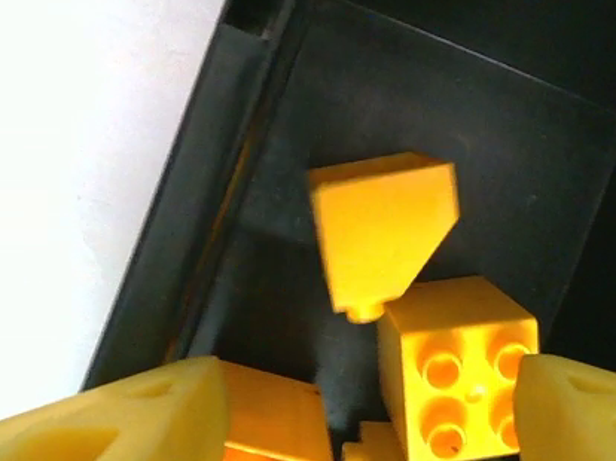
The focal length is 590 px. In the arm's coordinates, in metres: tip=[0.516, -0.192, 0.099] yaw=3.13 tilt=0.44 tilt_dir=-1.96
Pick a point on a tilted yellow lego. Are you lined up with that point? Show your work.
Tilted yellow lego: at (380, 231)
Spot straight below the gripper: (335, 312)
Error right in the image: about 0.011 m
Error up in the image: about 0.019 m
Image right, in the arm's axes = (cos(yaw), sin(yaw)) = (cos(3.13), sin(3.13)) = (-1.000, 0.012)
Image up, in the arm's axes = (-sin(yaw), cos(yaw)) = (-0.012, -1.000)
Move = error right * image right + error up * image up = 0.011 * (-1.000, 0.012) + 0.019 * (-0.012, -1.000) = (-0.011, -0.019) m
Goal = tip + move = (0.516, -0.192) + (-0.011, -0.019) = (0.505, -0.211) m
Length of the move = sqrt((-0.011)^2 + (-0.019)^2) = 0.022 m
Lined up (within 0.02 m)? 0.022 >= 0.02, so no
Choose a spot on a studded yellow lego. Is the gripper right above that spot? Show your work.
Studded yellow lego: at (460, 384)
Spot straight below the gripper: (335, 312)
Error right in the image: about 0.026 m
Error up in the image: about -0.014 m
Image right, in the arm's axes = (cos(yaw), sin(yaw)) = (cos(3.13), sin(3.13)) = (-1.000, 0.012)
Image up, in the arm's axes = (-sin(yaw), cos(yaw)) = (-0.012, -1.000)
Move = error right * image right + error up * image up = 0.026 * (-1.000, 0.012) + (-0.014) * (-0.012, -1.000) = (-0.026, 0.014) m
Goal = tip + move = (0.516, -0.192) + (-0.026, 0.014) = (0.490, -0.178) m
Length of the move = sqrt((-0.026)^2 + 0.014^2) = 0.030 m
Lined up (within 0.02 m)? 0.030 >= 0.02, so no
